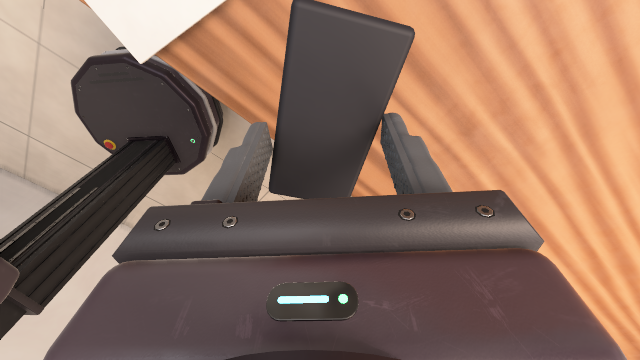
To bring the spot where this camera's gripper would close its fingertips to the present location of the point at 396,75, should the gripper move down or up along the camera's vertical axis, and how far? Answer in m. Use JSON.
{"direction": "up", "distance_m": 0.023}

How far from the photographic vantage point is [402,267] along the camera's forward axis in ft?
0.190

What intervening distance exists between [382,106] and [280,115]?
5.7 centimetres

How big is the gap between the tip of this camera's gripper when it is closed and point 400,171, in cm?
6.2

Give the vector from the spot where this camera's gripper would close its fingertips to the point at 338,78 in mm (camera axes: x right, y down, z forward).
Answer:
(6, -22, -28)

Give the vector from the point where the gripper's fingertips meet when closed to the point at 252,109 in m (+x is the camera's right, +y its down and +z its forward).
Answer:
(-0.118, -0.090, 0.277)

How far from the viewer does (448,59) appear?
37.2 cm

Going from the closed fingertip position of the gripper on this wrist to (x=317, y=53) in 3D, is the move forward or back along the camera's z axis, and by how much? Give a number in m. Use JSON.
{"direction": "back", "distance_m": 0.035}

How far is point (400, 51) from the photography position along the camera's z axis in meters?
0.124

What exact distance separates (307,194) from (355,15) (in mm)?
111

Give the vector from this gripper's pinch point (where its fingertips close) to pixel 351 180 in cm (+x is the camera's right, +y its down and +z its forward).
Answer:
(1.8, 3.0, 1.4)

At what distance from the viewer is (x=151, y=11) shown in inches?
13.84

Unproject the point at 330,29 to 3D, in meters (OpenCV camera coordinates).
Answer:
(0.005, -0.070, 0.119)

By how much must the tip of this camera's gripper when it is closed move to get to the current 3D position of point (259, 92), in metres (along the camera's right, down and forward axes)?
(-0.102, -0.113, 0.258)

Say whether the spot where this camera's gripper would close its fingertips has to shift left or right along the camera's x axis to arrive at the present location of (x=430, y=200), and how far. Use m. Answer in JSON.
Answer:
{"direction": "right", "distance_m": 0.029}

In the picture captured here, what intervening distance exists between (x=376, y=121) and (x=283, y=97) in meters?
0.054

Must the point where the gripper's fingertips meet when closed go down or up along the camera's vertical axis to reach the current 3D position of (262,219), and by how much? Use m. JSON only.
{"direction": "down", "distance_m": 0.042}

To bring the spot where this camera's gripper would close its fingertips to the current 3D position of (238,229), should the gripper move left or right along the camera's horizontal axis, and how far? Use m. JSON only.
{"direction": "left", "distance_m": 0.026}

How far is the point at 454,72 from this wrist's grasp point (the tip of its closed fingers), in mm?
323

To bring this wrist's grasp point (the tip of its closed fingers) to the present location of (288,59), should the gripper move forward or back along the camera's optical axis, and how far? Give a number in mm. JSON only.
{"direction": "back", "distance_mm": 33}
